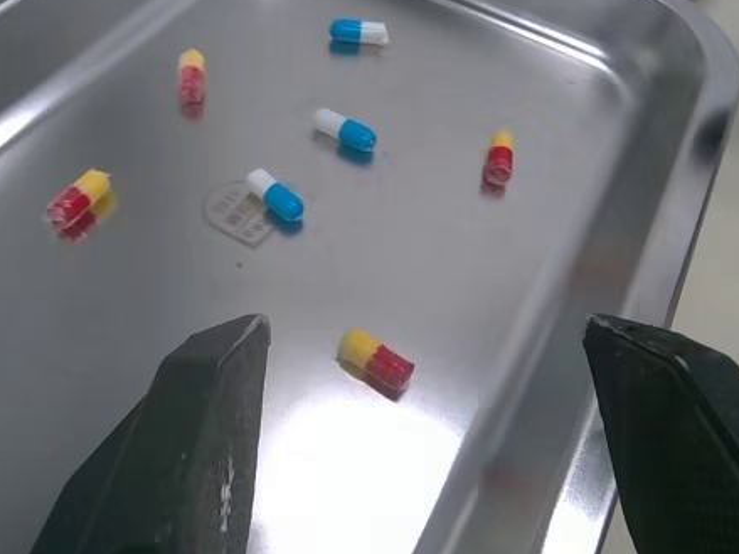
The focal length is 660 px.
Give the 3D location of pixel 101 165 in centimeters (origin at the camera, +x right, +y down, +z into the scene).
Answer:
(-8.0, -3.3, 19.8)

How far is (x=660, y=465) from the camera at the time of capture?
77 millimetres

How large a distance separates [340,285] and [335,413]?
0.038 metres

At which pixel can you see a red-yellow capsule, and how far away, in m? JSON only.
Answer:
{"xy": [377, 362], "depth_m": 0.161}

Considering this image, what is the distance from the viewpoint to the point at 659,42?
0.226m

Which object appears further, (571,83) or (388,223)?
(571,83)

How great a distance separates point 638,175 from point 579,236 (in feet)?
0.087

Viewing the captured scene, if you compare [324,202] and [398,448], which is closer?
[398,448]

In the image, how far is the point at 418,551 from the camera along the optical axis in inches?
5.53

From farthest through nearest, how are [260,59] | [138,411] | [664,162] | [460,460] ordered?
[260,59]
[664,162]
[460,460]
[138,411]

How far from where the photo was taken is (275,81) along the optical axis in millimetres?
226

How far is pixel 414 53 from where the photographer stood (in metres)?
0.242

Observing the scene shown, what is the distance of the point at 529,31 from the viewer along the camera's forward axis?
25.3 centimetres

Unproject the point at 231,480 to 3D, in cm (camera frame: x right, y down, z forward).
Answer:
(-1.6, 2.3, 7.5)

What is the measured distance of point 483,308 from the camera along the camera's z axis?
17.8cm

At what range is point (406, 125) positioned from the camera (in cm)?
22.0

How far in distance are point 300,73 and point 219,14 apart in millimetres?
45

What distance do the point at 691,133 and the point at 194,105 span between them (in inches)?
6.04
